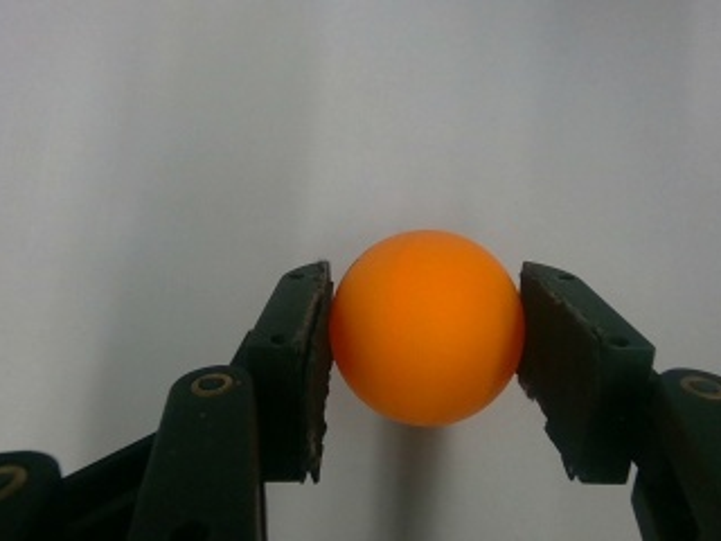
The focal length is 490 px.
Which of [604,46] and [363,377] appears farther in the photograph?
[604,46]

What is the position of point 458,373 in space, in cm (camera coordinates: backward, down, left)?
(-7.6, 1.6, -1.5)

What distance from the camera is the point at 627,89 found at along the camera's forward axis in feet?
0.495

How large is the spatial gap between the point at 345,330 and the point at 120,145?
122 millimetres

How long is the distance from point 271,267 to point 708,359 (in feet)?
0.434

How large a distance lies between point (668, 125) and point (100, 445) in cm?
19.9

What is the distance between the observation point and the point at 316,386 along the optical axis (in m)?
0.080

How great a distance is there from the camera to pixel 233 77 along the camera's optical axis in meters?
0.163

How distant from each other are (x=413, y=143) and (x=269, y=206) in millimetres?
50

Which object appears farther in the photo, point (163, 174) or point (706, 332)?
point (163, 174)

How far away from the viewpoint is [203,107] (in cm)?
16.2

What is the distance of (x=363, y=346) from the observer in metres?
0.079

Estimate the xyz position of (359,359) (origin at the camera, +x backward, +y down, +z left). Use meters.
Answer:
(-0.080, 0.014, 0.000)

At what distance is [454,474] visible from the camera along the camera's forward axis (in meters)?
0.139

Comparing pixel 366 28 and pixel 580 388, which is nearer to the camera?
pixel 580 388

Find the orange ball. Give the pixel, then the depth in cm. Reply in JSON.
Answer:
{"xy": [426, 327], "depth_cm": 7.5}

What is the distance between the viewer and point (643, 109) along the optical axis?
149 mm

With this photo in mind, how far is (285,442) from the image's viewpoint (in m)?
0.071
